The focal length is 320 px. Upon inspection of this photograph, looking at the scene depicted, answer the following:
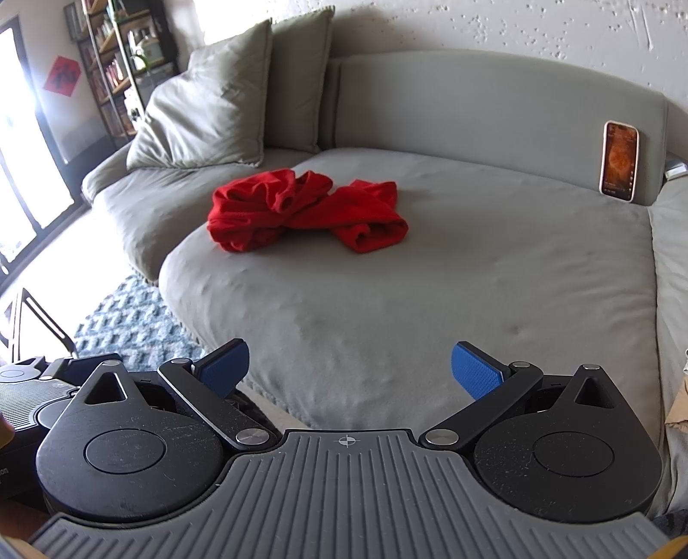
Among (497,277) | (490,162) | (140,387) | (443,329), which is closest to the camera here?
(140,387)

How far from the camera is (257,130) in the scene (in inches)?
31.74

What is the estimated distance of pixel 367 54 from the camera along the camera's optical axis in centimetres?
75.7

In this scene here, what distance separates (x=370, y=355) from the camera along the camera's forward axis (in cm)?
31.6

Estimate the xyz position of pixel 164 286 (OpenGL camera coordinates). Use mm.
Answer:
(-348, -26, -525)

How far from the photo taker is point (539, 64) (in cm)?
49.9

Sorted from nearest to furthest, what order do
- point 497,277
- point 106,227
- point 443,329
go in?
point 443,329
point 497,277
point 106,227

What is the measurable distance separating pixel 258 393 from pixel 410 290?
23.5 centimetres

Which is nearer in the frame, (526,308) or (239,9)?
(526,308)

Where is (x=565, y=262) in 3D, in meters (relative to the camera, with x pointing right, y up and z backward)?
(0.297, 0.014, -0.376)

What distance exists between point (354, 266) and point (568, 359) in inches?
11.50

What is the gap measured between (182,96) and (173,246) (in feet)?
2.175

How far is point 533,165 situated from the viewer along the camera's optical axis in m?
0.586

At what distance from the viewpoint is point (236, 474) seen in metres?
0.046

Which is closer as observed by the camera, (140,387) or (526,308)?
(140,387)

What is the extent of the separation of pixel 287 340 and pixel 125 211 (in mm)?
785

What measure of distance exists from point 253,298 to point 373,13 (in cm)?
86.6

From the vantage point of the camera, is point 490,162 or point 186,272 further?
point 490,162

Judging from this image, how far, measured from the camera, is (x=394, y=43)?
749 millimetres

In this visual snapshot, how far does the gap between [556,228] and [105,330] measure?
1.405m

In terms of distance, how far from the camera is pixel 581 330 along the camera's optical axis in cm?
29.1

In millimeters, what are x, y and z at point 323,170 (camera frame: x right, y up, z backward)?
(-65, 232, -707)

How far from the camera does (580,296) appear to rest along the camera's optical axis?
12.83 inches
